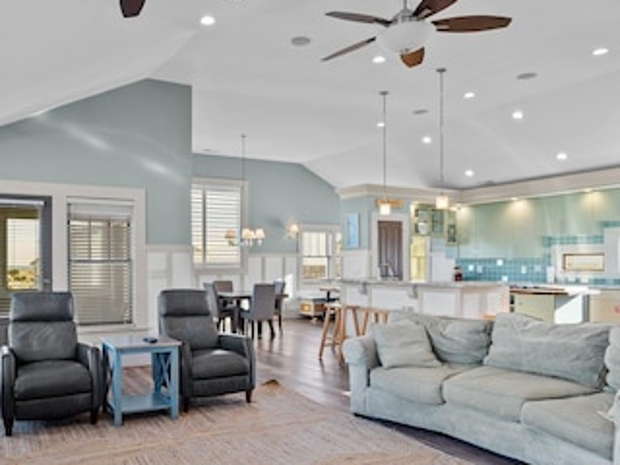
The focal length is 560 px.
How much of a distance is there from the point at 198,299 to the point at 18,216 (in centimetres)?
226

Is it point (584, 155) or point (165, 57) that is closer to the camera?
point (165, 57)

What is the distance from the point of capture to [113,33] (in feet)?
14.6

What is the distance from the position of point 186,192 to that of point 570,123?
550 centimetres

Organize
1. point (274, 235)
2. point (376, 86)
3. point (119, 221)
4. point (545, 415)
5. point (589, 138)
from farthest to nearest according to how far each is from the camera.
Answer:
1. point (274, 235)
2. point (589, 138)
3. point (376, 86)
4. point (119, 221)
5. point (545, 415)

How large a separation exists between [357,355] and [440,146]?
6456 millimetres

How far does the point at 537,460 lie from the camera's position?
341cm

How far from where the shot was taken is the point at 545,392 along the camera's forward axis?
3.59 meters

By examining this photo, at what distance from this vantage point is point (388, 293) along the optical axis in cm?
714

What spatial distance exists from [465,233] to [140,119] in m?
7.69

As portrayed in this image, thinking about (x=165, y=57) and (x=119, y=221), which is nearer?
(x=165, y=57)

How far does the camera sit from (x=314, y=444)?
3.82 meters

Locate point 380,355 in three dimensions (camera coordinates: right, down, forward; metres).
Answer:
(0.52, 0.97, 4.48)

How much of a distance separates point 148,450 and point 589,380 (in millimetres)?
2833

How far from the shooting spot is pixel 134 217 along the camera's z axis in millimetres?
6193

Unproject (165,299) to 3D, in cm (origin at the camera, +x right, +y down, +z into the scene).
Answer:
(-135, 62, 497)

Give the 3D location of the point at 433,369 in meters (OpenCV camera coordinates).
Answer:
(0.87, 1.01, 4.28)

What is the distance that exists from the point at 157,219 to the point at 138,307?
1.05 metres

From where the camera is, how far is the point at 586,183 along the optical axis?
9.97 meters

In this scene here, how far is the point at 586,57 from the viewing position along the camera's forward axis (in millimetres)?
6463

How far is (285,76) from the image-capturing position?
6.59m

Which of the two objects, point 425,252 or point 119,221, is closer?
point 119,221

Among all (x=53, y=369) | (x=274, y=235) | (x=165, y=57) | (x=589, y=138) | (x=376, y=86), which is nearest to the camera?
(x=53, y=369)
